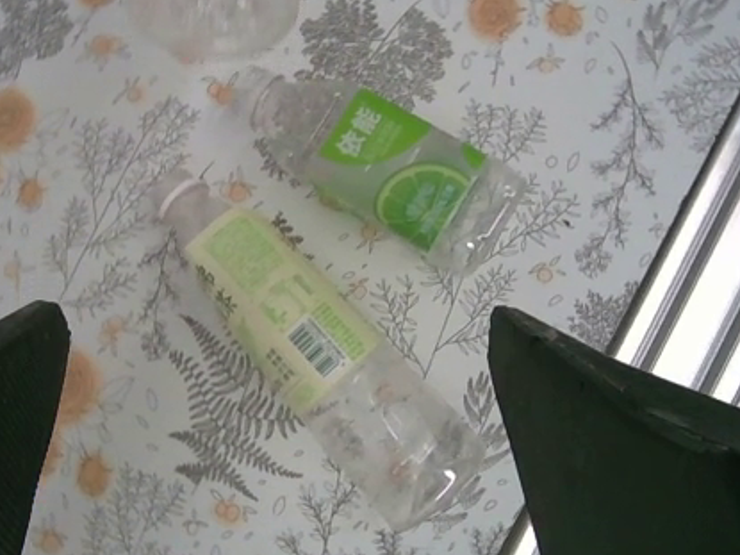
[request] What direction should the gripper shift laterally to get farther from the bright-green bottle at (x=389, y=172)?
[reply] left
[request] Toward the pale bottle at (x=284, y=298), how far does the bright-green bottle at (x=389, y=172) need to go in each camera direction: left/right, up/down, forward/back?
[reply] 5.1 cm to the left, 6.1 cm down, 0.6 cm back
